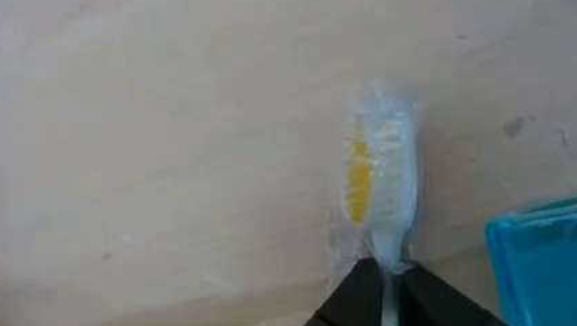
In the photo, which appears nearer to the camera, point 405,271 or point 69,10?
point 405,271

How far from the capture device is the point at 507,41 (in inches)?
3.48

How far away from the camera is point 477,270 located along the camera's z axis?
9.0 cm

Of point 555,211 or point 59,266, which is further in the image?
point 59,266

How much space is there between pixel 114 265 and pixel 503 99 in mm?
106

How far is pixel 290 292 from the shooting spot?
0.107 meters

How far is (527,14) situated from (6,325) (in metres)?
0.161

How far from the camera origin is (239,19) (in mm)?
108

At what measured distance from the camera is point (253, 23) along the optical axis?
10.7cm

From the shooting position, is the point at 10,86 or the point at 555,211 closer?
the point at 555,211

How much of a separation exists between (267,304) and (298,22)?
0.222 ft

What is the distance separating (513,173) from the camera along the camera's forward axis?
89 millimetres

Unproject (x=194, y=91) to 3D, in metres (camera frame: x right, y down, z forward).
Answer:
(-0.022, -0.017, 0.113)

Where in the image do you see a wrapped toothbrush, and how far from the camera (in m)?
(382, 180), 0.095 m

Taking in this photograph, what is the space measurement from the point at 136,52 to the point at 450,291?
0.307 ft

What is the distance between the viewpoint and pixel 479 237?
0.090 metres

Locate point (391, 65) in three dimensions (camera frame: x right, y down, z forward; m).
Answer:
(0.023, -0.021, 0.097)

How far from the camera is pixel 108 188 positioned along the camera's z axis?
12.3 cm
